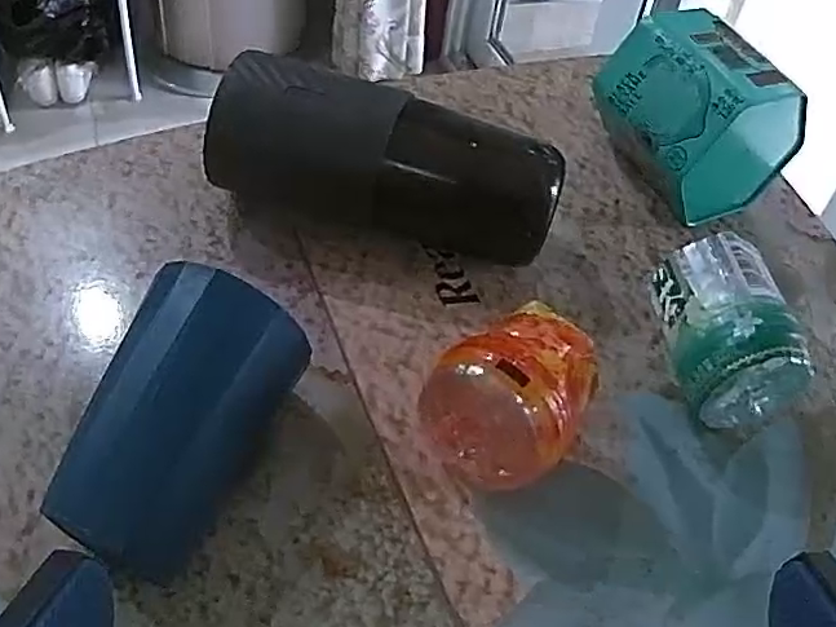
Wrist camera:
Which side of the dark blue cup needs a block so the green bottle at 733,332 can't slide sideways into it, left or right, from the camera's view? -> right
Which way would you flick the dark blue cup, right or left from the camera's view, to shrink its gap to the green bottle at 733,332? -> right
